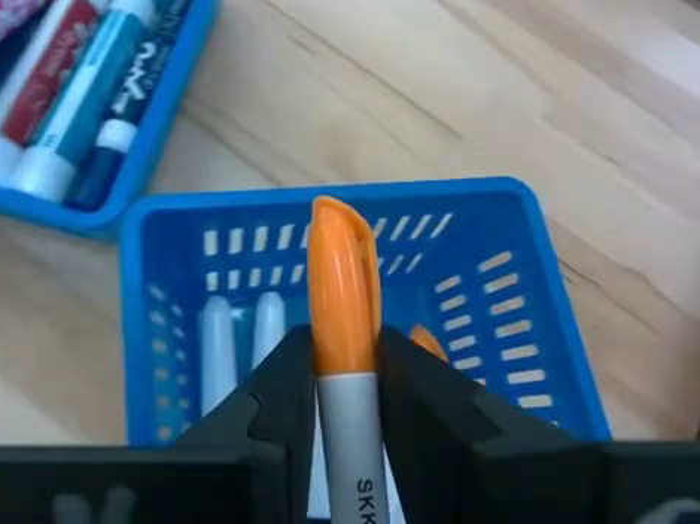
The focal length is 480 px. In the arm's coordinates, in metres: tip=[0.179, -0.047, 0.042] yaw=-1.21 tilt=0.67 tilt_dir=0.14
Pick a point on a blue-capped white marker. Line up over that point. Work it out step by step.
Blue-capped white marker: at (45, 173)
Going straight down, the gripper lands at: (344, 342)
Gap right in the image ≈ -0.084 m
Gap up in the image ≈ 0.057 m
Image right, in the arm's axes = (cos(yaw), sin(yaw)) = (cos(-1.21), sin(-1.21)) = (0.353, -0.936)
Image up, in the arm's axes = (-sin(yaw), cos(yaw)) = (0.936, 0.353)
Move = gap right × image right + gap up × image up = -0.084 × (0.353, -0.936) + 0.057 × (0.936, 0.353) = (0.024, 0.099) m
Goal = tip + move = (0.179, -0.047) + (0.024, 0.099) = (0.203, 0.052) m
Distance to move = √(0.024² + 0.099²) = 0.102 m
Already lined up (within 0.02 m)? 0.102 ≥ 0.02, so no
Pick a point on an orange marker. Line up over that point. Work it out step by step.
Orange marker: at (343, 258)
Going straight down, the gripper lands at: (344, 342)
Gap right in the image ≈ -0.002 m
Gap up in the image ≈ 0.017 m
Image right, in the arm's axes = (cos(yaw), sin(yaw)) = (cos(-1.21), sin(-1.21)) = (0.353, -0.936)
Image up, in the arm's axes = (-sin(yaw), cos(yaw)) = (0.936, 0.353)
Move = gap right × image right + gap up × image up = -0.002 × (0.353, -0.936) + 0.017 × (0.936, 0.353) = (0.015, 0.008) m
Goal = tip + move = (0.179, -0.047) + (0.015, 0.008) = (0.194, -0.039) m
Distance to move = √(0.015² + 0.008²) = 0.017 m
Already lined up (within 0.02 m)? 0.017 < 0.02, so yes
